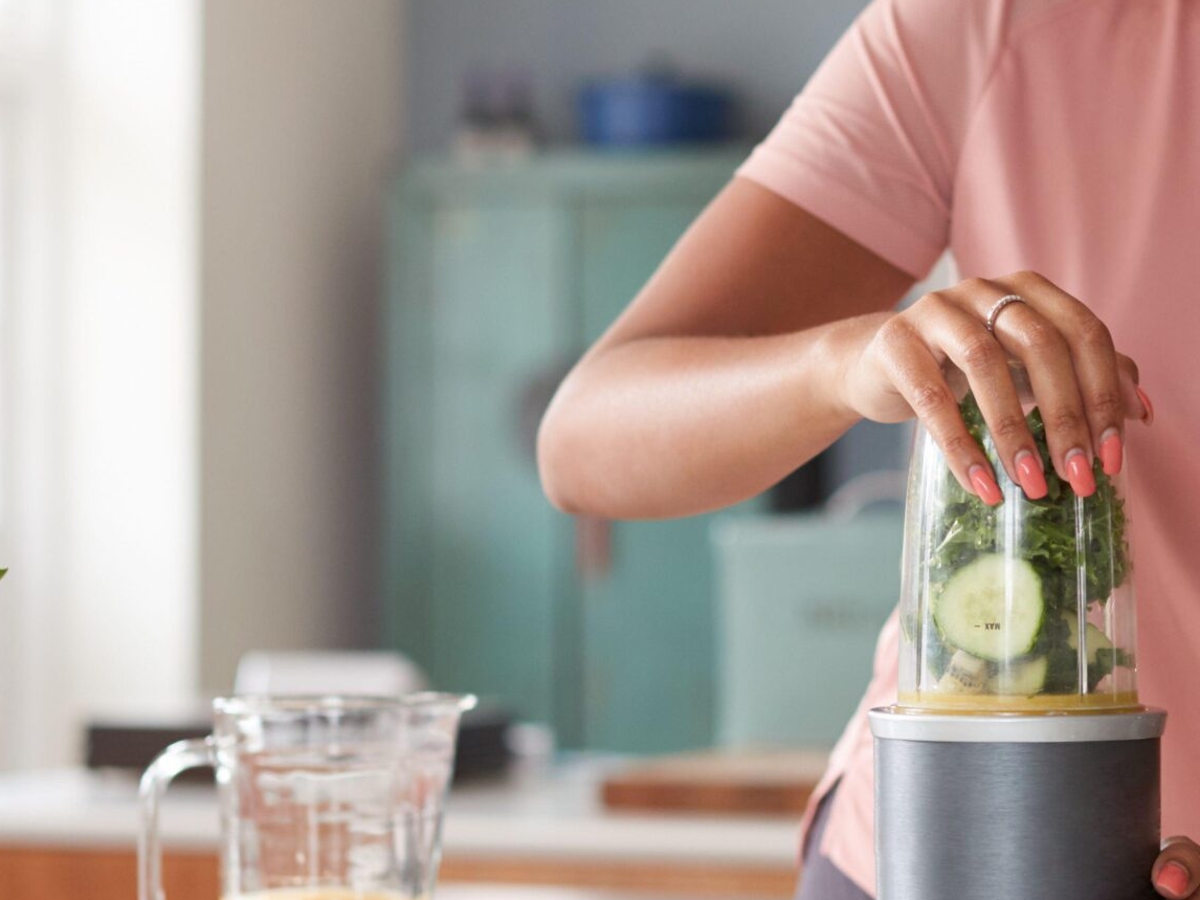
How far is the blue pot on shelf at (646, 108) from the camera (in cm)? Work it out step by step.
Edge pixels: (575, 111), (736, 102)
True size ≈ 34.5 cm
Apparent size = sqrt((736 - 575)^2 + (111 - 102)^2) = 161 px
Focal length ≈ 2670 px
Distance from the camera = focal length * true size / apparent size = 2670 * 34.5 / 161 = 572.1 cm
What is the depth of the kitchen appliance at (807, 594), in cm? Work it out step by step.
Edge pixels: (831, 497), (831, 743)
True size ≈ 28.4 cm
Apparent size = 743 - 497 = 246 px
Distance from the camera = focal length * true size / apparent size = 2670 * 28.4 / 246 = 308.2 cm
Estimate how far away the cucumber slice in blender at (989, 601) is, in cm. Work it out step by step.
Edge pixels: (933, 608), (1044, 608)
True size ≈ 4.1 cm
Apparent size = 1044 - 933 = 111 px
Distance from the camera = focal length * true size / apparent size = 2670 * 4.1 / 111 = 98.6 cm
